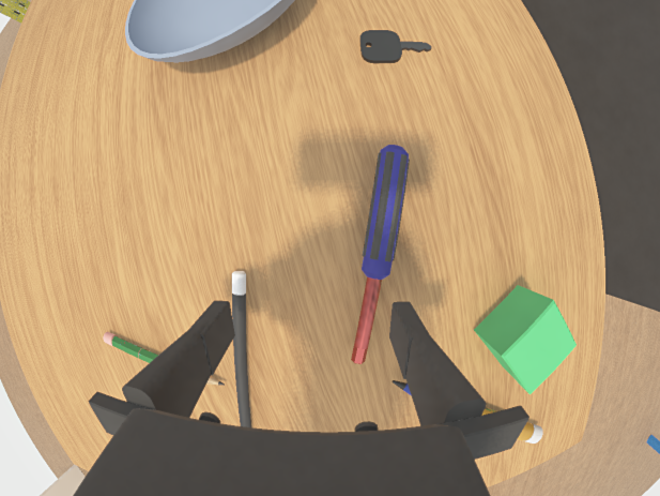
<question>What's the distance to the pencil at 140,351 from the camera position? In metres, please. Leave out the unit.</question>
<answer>0.162</answer>
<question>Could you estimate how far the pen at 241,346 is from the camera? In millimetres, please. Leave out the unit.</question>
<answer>154</answer>
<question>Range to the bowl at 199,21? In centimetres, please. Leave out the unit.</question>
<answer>14.1</answer>
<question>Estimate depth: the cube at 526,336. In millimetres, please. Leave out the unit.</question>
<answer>108</answer>
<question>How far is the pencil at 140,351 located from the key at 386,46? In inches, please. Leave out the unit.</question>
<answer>10.3</answer>
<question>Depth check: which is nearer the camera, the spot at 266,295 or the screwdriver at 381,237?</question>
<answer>screwdriver at 381,237</answer>
